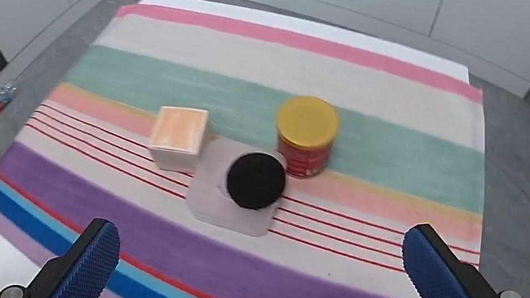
Question: Would the yellow lid make it through a 8 cm-wide passage? Yes or no?
Answer: Yes

Question: how far away is the yellow lid from the camera in this shot
Answer: 29.3 cm

Question: Find the true width of the black round disc.
Answer: 5.2 cm

Question: What's the distance between the striped cloth @ [169, 265] and the small peach-topped box @ [180, 137]?
Answer: 11.9 cm

